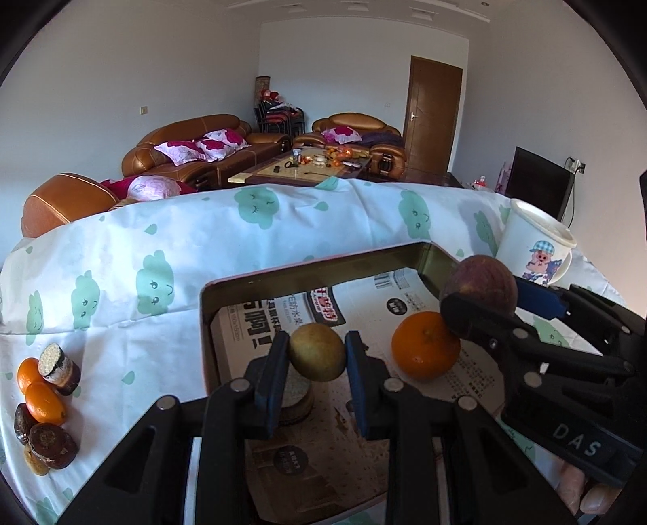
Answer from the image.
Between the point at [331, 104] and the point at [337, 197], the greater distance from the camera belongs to the point at [331, 104].
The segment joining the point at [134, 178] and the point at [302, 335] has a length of 1431 mm.
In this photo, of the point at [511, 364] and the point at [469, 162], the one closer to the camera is the point at [511, 364].
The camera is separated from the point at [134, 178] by 991 mm.
